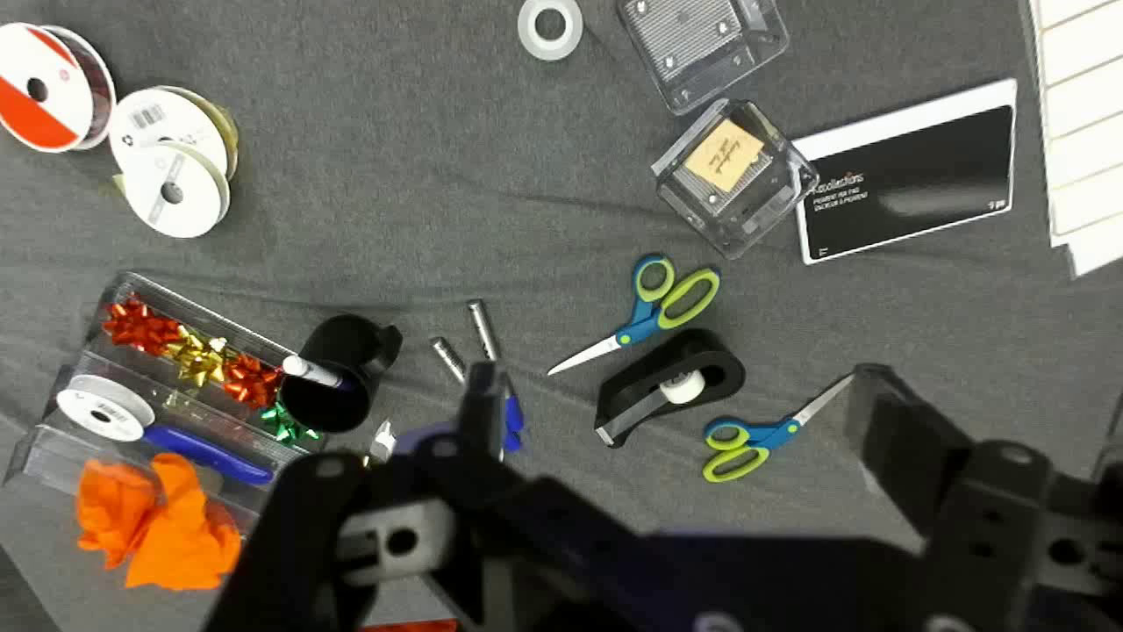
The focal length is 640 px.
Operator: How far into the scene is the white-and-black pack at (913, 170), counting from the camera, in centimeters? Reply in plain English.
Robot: The white-and-black pack at (913, 170) is at a depth of 60.4 cm.
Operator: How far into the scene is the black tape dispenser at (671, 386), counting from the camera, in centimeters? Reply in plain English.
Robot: The black tape dispenser at (671, 386) is at a depth of 65.8 cm.
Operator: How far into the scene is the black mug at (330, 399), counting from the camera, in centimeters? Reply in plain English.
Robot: The black mug at (330, 399) is at a depth of 63.3 cm.
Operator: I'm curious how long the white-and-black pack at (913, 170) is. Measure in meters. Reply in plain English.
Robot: The estimated length of the white-and-black pack at (913, 170) is 0.202 m.
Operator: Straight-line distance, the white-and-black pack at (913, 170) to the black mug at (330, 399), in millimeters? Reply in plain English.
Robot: As the crow flies, the white-and-black pack at (913, 170) to the black mug at (330, 399) is 599 mm.
